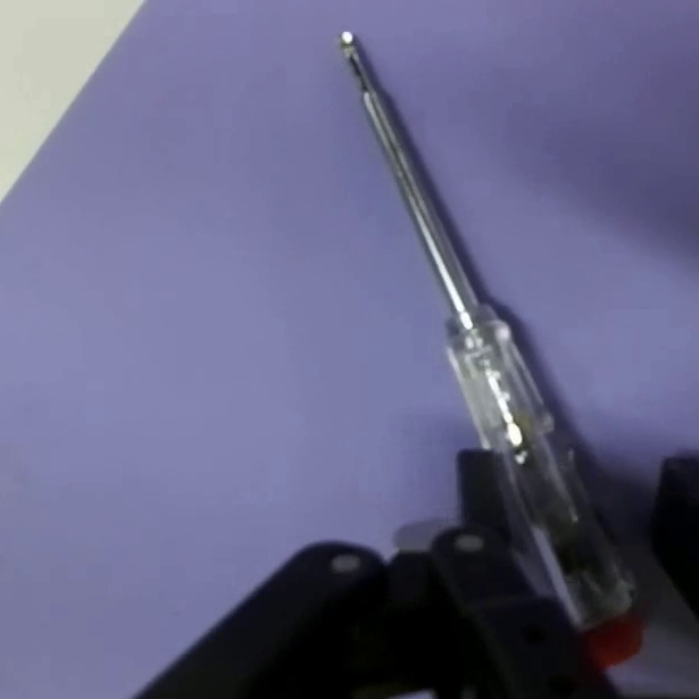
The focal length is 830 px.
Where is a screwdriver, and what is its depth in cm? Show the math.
Position in the image: (565, 552)
Endpoints: (361, 101), (600, 626)
Apparent size = sqrt((600 - 361)**2 + (626 - 101)**2) = 577 px
True size ~ 11.9 cm
Distance from the camera = focal length * true size / apparent size = 830 * 11.9 / 577 = 17.1 cm
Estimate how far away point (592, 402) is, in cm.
17.5
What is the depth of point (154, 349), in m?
0.188
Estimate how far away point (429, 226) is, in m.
0.175
